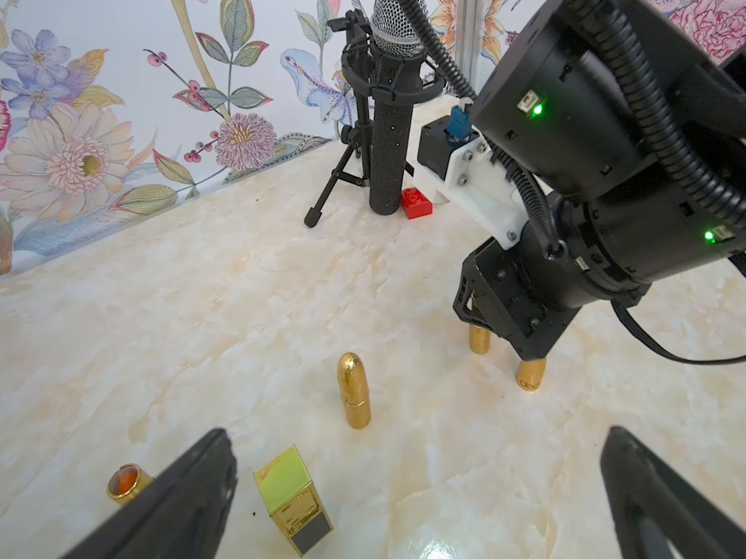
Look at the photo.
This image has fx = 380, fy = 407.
What direction, left or right, puts the gripper in line with the shiny gold cylindrical lipstick tube at pixel [351, 368]?
Answer:
Left.
Determine if the end effector, advanced 30 cm along its pointing direction, would still be short of the shiny gold cylindrical lipstick tube at pixel [351, 368].
Answer:
Nope.
